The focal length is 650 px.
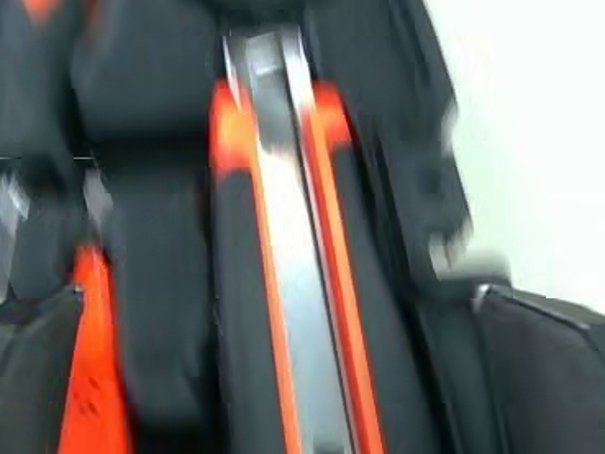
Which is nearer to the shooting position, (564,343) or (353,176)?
(564,343)

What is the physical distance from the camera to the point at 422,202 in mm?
127

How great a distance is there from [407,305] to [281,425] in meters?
0.032

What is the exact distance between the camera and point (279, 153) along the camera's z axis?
0.135 meters

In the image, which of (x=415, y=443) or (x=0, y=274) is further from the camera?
(x=0, y=274)

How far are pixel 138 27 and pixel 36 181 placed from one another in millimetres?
47

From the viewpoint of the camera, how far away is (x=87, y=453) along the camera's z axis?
10.8 cm

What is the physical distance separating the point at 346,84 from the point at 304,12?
0.098ft

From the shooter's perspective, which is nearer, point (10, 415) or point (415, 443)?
point (10, 415)

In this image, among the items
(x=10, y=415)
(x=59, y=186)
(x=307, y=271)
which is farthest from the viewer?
(x=59, y=186)

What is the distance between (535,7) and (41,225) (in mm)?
145

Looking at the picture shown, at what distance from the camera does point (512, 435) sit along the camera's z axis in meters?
0.100

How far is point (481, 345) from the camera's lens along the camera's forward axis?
112 mm

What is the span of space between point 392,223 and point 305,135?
27 mm

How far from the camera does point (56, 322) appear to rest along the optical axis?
9.3cm

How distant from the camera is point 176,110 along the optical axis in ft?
0.504

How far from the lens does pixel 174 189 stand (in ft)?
0.455

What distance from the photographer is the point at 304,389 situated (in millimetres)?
109

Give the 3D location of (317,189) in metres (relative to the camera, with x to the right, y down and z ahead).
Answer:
(0.003, -0.007, 0.128)

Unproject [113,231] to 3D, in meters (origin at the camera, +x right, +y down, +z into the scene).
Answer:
(-0.039, 0.001, 0.131)

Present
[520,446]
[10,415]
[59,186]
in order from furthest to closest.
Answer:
1. [59,186]
2. [520,446]
3. [10,415]

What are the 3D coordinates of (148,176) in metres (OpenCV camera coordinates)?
(-0.035, -0.011, 0.145)

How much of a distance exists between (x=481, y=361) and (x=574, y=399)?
32mm
